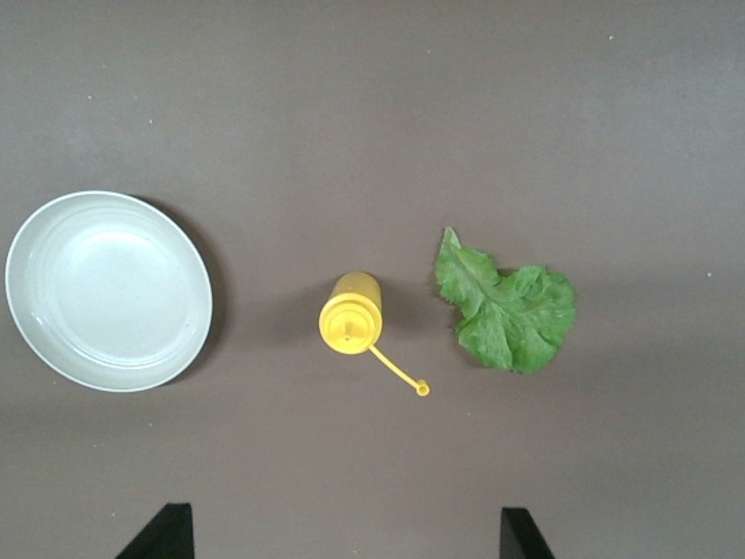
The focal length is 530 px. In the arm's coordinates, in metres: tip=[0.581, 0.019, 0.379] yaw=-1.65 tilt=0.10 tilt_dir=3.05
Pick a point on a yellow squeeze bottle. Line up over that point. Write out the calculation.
Yellow squeeze bottle: pixel (350, 318)
Going straight down, the gripper lands at: (368, 340)
Error right in the picture ≈ -0.012 m
Error up in the picture ≈ 0.017 m
Picture right, in the arm's axes = (cos(yaw), sin(yaw)) = (cos(-1.65), sin(-1.65)) = (-0.079, -0.997)
Picture up, in the arm's axes = (-sin(yaw), cos(yaw)) = (0.997, -0.079)
Move = error right · picture right + error up · picture up = -0.012 · (-0.079, -0.997) + 0.017 · (0.997, -0.079) = (0.018, 0.011) m
New position = tip + move = (0.581, 0.019) + (0.018, 0.011) = (0.599, 0.030) m
Length of the move = √(0.018² + 0.011²) = 0.021 m
Already lined up (within 0.02 m)? 0.021 ≥ 0.02, so no
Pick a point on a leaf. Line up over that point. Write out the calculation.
Leaf: pixel (520, 315)
Going straight down, the gripper lands at: (368, 340)
Error right in the picture ≈ 0.149 m
Error up in the picture ≈ -0.009 m (measured in the arm's xy plane; from this camera angle, the point appears above the landing spot)
Picture right, in the arm's axes = (cos(yaw), sin(yaw)) = (cos(-1.65), sin(-1.65)) = (-0.079, -0.997)
Picture up, in the arm's axes = (-sin(yaw), cos(yaw)) = (0.997, -0.079)
Move = error right · picture right + error up · picture up = 0.149 · (-0.079, -0.997) + (-0.009) · (0.997, -0.079) = (-0.021, -0.148) m
New position = tip + move = (0.581, 0.019) + (-0.021, -0.148) = (0.560, -0.129) m
Length of the move = √((-0.021)² + (-0.148)²) = 0.149 m
Already lined up (within 0.02 m)? 0.149 ≥ 0.02, so no
